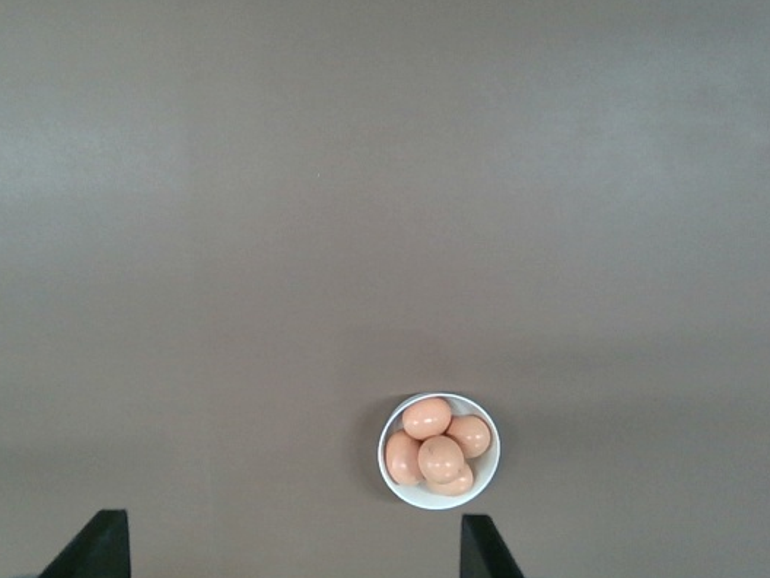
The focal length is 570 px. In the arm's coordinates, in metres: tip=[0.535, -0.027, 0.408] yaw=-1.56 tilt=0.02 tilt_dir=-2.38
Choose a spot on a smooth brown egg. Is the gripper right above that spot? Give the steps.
Smooth brown egg: at (461, 485)
Where the gripper would land: (316, 326)
Offset right in the image ≈ 0.136 m
Offset up in the image ≈ -0.149 m
Image right, in the arm's axes = (cos(yaw), sin(yaw)) = (cos(-1.56), sin(-1.56)) = (0.011, -1.000)
Image up, in the arm's axes = (-sin(yaw), cos(yaw)) = (1.000, 0.011)
Move = offset right × image right + offset up × image up = 0.136 × (0.011, -1.000) + (-0.149) × (1.000, 0.011) = (-0.148, -0.138) m
Goal = tip + move = (0.535, -0.027) + (-0.148, -0.138) = (0.387, -0.165) m
Length of the move = √((-0.148)² + (-0.138)²) = 0.202 m
Lined up (within 0.02 m)? 0.202 ≥ 0.02, so no
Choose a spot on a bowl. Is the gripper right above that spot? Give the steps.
Bowl: at (484, 464)
Where the gripper would land: (316, 326)
Offset right in the image ≈ 0.163 m
Offset up in the image ≈ -0.134 m
Image right, in the arm's axes = (cos(yaw), sin(yaw)) = (cos(-1.56), sin(-1.56)) = (0.011, -1.000)
Image up, in the arm's axes = (-sin(yaw), cos(yaw)) = (1.000, 0.011)
Move = offset right × image right + offset up × image up = 0.163 × (0.011, -1.000) + (-0.134) × (1.000, 0.011) = (-0.132, -0.164) m
Goal = tip + move = (0.535, -0.027) + (-0.132, -0.164) = (0.403, -0.191) m
Length of the move = √((-0.132)² + (-0.164)²) = 0.211 m
Lined up (within 0.02 m)? 0.211 ≥ 0.02, so no
